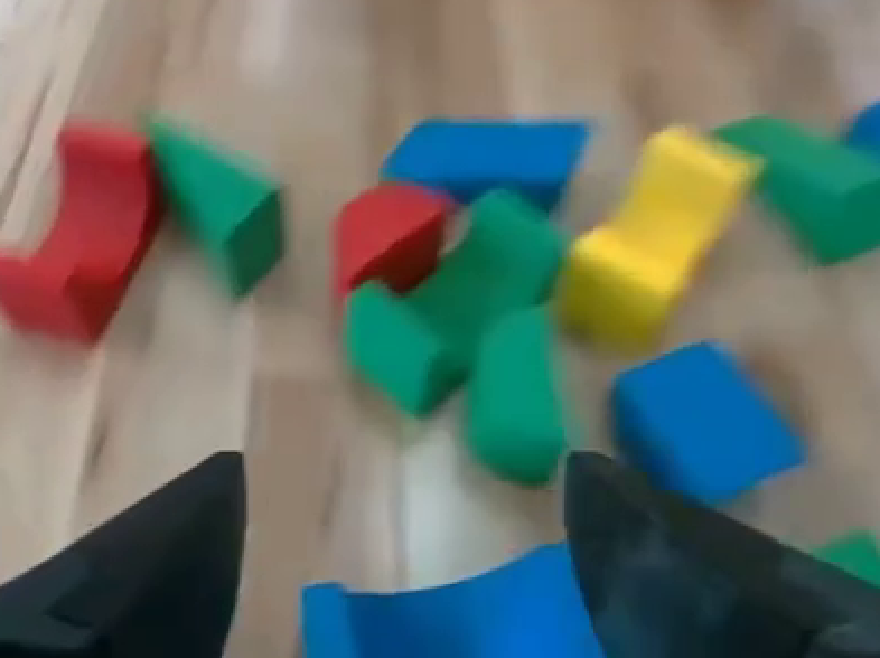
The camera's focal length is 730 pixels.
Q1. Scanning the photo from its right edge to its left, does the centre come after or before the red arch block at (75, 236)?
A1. before

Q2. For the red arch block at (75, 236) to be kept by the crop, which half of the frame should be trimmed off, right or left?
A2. right

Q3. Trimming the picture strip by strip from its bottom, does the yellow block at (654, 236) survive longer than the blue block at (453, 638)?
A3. yes

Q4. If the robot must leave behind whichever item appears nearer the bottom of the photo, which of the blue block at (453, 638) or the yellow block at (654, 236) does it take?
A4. the yellow block

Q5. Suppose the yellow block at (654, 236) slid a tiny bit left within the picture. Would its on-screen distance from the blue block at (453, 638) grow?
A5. no

